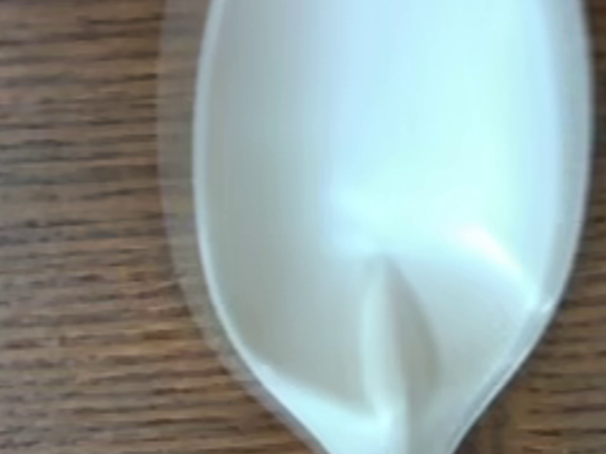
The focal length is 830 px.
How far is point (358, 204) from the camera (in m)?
0.09
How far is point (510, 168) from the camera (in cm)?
8.5
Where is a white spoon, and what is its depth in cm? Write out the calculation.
Location: (381, 155)
Edges: (196, 272), (566, 272)
Size in the image = 566 − 196 = 370 px
Real size ≈ 4.0 cm
Depth = focal length × real size ÷ size in the image = 830 × 4.0 ÷ 370 = 9.0 cm
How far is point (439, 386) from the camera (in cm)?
9.0
